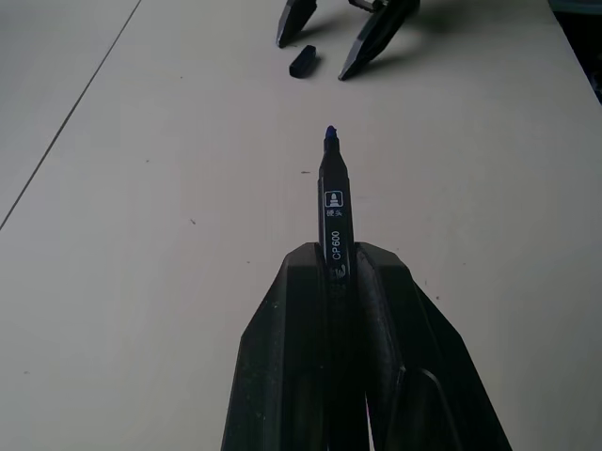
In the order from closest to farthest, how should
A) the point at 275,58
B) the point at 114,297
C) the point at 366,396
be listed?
the point at 366,396, the point at 114,297, the point at 275,58

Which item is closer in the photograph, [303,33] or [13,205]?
[13,205]

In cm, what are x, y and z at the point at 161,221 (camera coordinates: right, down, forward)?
(-8.3, -0.3, 22.1)

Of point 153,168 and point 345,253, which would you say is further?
point 153,168

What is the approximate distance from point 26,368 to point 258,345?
173 millimetres

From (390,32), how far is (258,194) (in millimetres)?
169

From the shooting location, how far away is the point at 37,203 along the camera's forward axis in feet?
0.75

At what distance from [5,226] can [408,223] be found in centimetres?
24.2

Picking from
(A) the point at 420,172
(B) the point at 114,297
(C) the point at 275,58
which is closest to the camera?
(B) the point at 114,297

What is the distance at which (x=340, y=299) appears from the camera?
8.2 centimetres

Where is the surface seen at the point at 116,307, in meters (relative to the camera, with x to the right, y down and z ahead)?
(-0.097, 0.043, 0.193)

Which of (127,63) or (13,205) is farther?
(127,63)

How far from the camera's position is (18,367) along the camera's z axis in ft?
0.58

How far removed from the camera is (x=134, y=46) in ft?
1.03

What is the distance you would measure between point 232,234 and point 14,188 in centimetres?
14.8

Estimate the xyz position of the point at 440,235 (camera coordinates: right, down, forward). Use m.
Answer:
(0.082, 0.005, 0.217)

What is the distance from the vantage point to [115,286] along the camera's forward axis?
20.0 centimetres

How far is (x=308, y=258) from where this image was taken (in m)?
0.08

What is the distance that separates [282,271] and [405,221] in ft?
0.52

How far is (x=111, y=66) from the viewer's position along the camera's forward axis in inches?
11.80

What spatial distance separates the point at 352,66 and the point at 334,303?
24.6cm

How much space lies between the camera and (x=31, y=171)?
0.24 metres

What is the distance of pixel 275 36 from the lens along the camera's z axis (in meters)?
0.32
